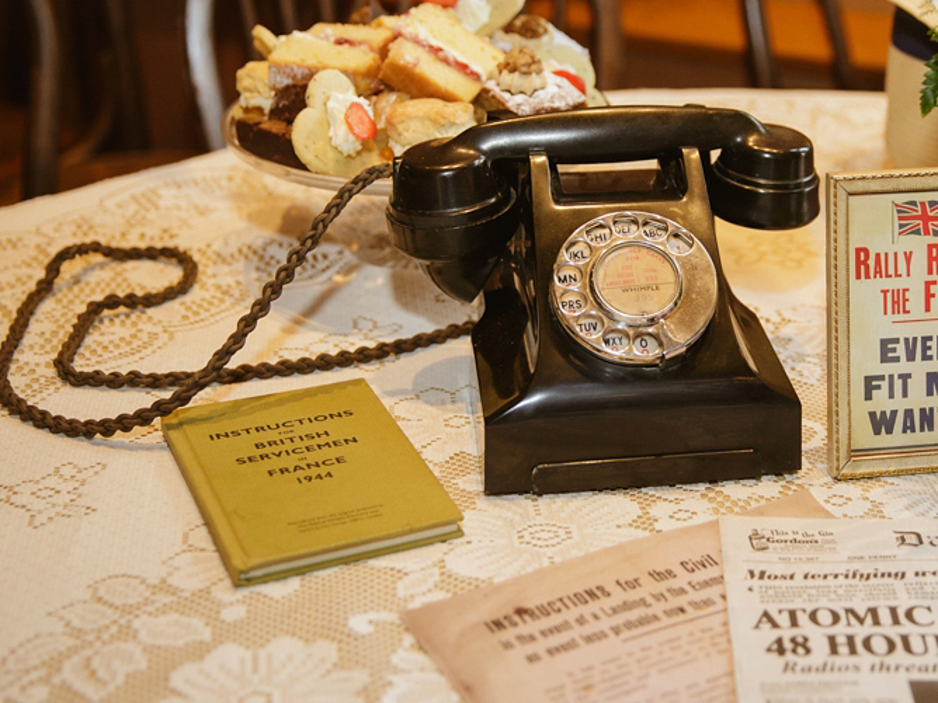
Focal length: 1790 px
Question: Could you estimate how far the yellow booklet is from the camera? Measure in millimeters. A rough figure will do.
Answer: 920 millimeters

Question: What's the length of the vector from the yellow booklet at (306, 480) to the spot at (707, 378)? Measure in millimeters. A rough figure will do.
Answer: 213 millimeters

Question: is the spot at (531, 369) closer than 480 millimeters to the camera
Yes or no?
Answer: no

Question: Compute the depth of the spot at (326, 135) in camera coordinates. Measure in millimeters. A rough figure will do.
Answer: 1101 millimeters

